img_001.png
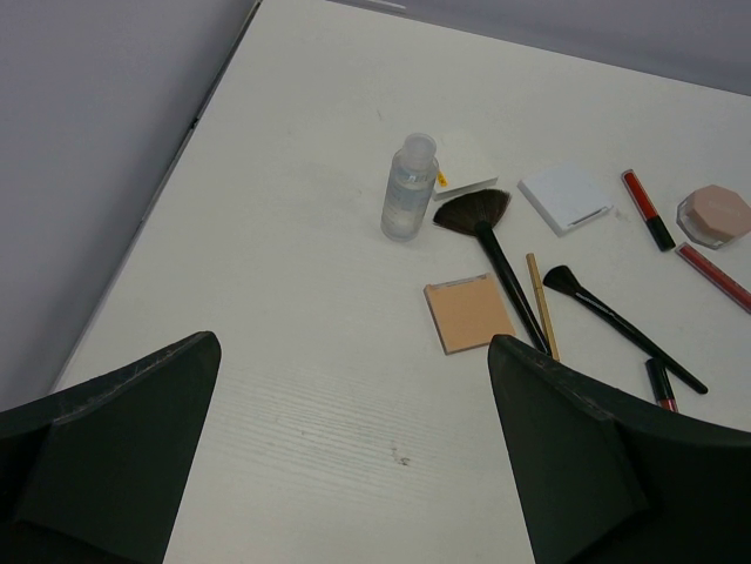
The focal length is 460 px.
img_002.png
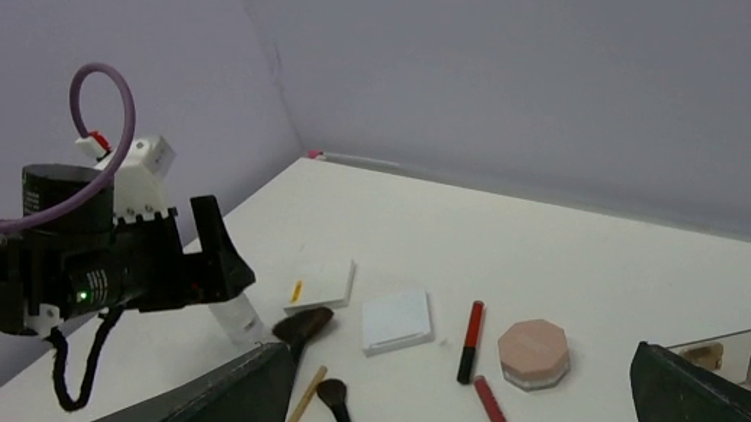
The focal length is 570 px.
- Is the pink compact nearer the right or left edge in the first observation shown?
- Right.
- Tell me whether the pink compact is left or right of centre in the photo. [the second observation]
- Right.
